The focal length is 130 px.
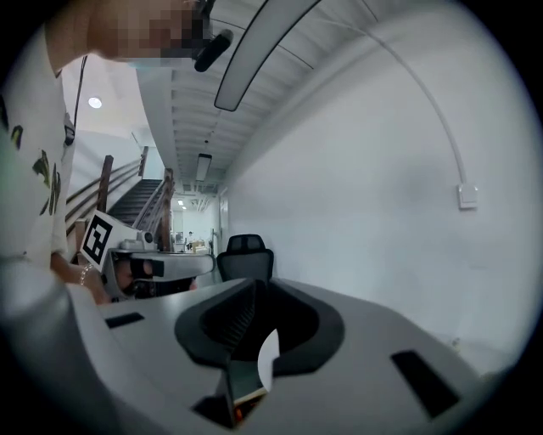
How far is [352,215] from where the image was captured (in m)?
0.72

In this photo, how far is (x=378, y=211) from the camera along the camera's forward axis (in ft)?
1.93
